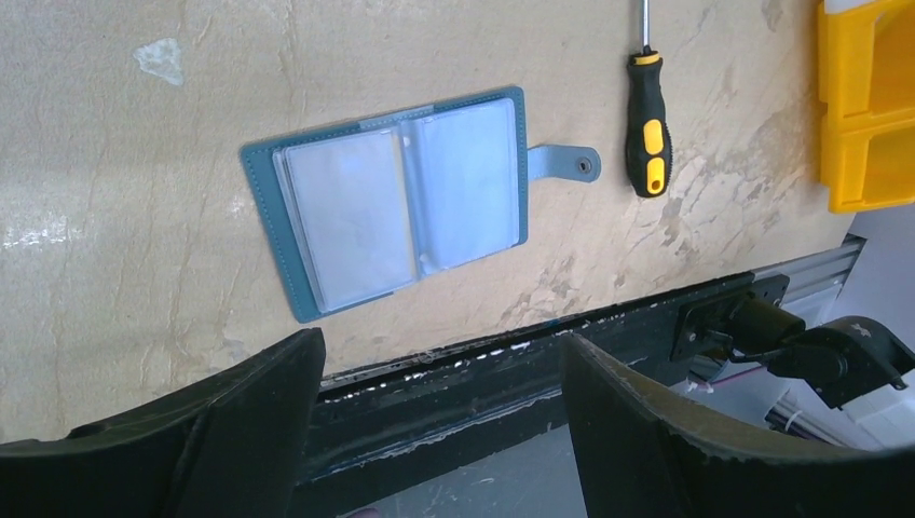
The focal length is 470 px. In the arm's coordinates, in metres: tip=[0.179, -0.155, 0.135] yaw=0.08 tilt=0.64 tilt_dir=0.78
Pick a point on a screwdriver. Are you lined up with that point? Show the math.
Screwdriver: at (650, 153)
Going straight down, the gripper lands at: (333, 221)
Error right in the picture ≈ 0.217 m
Error up in the picture ≈ 0.017 m
Picture right, in the arm's axes = (cos(yaw), sin(yaw)) = (cos(0.08), sin(0.08)) = (0.997, 0.080)
Picture up, in the arm's axes = (-sin(yaw), cos(yaw)) = (-0.080, 0.997)
Move = error right * picture right + error up * picture up = 0.217 * (0.997, 0.080) + 0.017 * (-0.080, 0.997) = (0.215, 0.034) m
Goal = tip + move = (0.179, -0.155) + (0.215, 0.034) = (0.394, -0.121) m
Distance to move = sqrt(0.215^2 + 0.034^2) = 0.218 m
Lined up (within 0.02 m)? 0.218 >= 0.02, so no
